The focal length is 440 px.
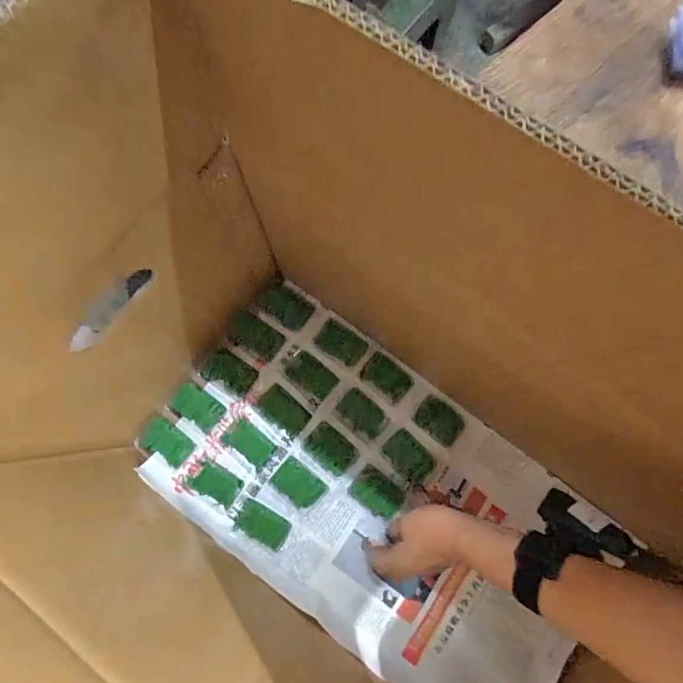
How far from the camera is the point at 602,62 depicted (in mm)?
475

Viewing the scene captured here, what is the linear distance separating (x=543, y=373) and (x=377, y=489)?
29.7cm

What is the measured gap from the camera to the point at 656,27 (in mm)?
486

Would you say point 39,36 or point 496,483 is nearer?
point 39,36

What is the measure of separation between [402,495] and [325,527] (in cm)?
10.4

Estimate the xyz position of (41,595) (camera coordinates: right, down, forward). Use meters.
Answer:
(-0.186, 0.157, 0.275)

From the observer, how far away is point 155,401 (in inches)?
21.93

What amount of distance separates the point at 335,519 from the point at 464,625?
0.192 metres

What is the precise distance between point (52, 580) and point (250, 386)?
30.5 cm

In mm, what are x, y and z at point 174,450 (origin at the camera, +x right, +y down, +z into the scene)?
(-210, 136, 557)

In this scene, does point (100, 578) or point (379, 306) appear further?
point (379, 306)

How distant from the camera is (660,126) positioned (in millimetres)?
465

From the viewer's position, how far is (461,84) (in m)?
0.153

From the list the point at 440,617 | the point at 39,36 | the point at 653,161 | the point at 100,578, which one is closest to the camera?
the point at 39,36

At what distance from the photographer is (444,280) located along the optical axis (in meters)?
0.631

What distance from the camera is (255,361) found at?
57.5cm

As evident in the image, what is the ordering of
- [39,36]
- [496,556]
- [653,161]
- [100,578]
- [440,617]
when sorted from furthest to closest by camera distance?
[440,617] > [653,161] > [496,556] > [100,578] > [39,36]

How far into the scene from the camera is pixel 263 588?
49.0 centimetres

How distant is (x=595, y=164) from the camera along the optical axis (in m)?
0.149

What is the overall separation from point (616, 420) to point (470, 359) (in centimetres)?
20.8

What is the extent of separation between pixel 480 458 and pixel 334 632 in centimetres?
26.9

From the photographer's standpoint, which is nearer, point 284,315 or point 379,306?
point 284,315

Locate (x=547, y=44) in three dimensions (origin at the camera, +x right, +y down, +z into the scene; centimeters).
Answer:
(22.5, -32.5, 48.6)
